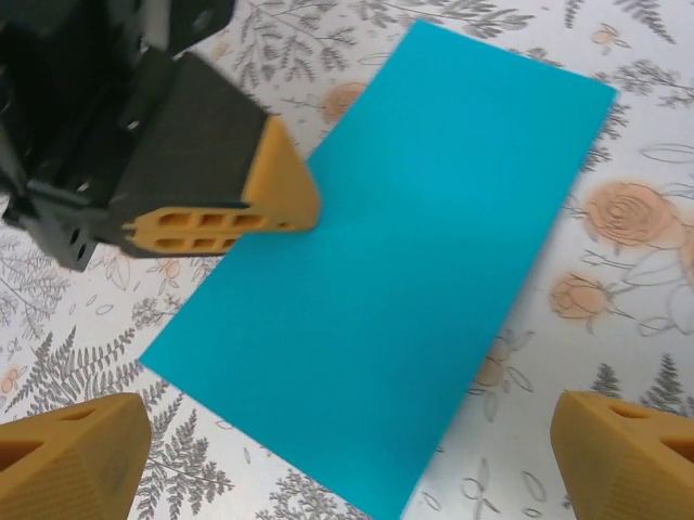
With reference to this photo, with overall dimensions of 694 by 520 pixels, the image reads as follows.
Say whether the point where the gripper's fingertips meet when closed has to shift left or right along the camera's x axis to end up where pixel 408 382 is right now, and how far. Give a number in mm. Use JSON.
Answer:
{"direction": "right", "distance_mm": 20}

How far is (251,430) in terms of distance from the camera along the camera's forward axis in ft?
0.445

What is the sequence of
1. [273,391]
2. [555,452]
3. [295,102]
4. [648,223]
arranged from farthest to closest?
1. [295,102]
2. [648,223]
3. [273,391]
4. [555,452]

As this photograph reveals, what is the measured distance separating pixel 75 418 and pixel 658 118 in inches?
8.67

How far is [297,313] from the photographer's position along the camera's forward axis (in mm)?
149

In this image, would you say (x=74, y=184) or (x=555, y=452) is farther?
(x=74, y=184)

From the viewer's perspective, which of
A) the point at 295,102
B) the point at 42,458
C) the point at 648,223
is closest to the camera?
the point at 42,458

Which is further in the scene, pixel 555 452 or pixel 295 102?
pixel 295 102

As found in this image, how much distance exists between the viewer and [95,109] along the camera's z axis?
0.412 ft

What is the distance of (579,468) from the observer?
3.35 inches

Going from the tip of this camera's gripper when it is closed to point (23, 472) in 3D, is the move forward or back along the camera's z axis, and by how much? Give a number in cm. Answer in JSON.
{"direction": "back", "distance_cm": 3.1}

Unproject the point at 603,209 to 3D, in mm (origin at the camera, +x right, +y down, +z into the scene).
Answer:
(101, -20, 168)

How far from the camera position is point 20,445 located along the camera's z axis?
72 millimetres

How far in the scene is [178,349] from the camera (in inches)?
5.40

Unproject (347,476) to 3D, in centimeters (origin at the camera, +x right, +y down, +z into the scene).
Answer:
(0.0, 6.9, 13.6)

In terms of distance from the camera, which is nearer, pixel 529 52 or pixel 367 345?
pixel 367 345

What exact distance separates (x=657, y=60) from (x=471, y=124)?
0.089 meters

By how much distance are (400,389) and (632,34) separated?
0.188 meters

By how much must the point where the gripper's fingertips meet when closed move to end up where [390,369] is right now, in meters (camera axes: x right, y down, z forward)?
(0.014, 0.004, 0.052)

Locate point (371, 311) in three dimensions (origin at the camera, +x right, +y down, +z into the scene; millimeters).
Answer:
(8, 18, 151)

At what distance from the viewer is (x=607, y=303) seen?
0.156 metres

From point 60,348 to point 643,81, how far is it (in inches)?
12.92

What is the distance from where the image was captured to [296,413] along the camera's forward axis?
0.453 ft

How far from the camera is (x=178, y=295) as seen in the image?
0.755 ft

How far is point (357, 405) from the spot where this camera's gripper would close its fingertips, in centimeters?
4.9

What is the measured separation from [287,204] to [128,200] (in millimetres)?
49

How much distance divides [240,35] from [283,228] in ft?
0.676
